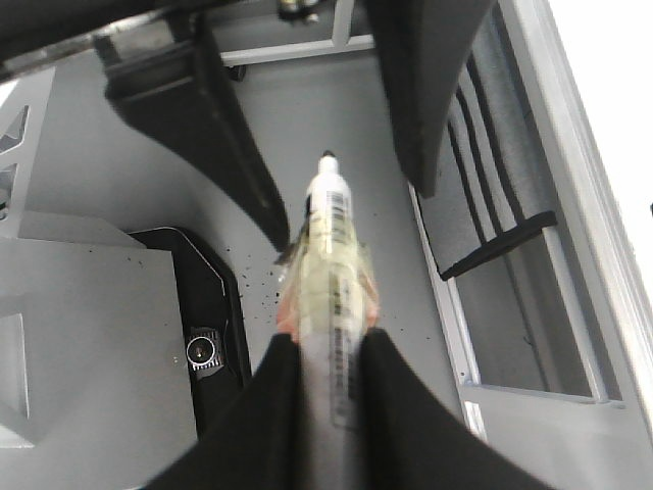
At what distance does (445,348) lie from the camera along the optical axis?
1.058 m

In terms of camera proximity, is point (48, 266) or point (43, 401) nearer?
point (43, 401)

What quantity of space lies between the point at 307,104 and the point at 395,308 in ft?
1.706

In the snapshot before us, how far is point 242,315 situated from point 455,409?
0.479 metres

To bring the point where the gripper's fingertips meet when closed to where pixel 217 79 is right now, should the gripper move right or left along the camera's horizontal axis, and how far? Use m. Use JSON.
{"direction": "left", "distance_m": 0.027}

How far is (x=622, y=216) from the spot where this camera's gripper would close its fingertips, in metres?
0.223

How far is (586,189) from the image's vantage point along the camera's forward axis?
283 millimetres

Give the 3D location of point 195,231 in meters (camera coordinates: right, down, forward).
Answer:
(-0.301, -0.006, 1.111)

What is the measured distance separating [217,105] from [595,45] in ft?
0.830

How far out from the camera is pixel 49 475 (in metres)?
0.491

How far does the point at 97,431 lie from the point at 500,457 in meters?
0.621

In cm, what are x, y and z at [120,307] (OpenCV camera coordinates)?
(-28.8, 10.1, 69.0)

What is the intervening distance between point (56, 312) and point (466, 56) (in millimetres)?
569

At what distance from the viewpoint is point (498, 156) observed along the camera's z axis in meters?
0.437

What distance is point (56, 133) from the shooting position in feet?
3.804

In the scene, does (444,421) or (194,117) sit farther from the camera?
(194,117)

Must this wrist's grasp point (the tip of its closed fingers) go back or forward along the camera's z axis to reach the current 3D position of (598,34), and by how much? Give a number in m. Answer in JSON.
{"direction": "forward", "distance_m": 0.162}

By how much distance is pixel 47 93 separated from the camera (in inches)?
16.92

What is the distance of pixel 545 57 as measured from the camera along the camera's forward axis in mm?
302

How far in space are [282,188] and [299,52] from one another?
0.324 meters

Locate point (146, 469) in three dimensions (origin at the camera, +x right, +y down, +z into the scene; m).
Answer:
(-0.240, 0.306, 0.657)

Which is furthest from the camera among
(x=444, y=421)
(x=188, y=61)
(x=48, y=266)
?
(x=48, y=266)

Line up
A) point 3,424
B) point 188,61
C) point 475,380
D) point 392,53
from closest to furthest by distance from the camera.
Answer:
point 188,61 → point 392,53 → point 3,424 → point 475,380

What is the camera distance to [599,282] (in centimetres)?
28.1

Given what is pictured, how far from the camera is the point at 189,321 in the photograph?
0.931m

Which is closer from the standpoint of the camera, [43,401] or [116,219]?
[43,401]

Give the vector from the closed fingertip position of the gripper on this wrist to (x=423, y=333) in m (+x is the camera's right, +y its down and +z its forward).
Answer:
(0.197, 0.178, 0.943)
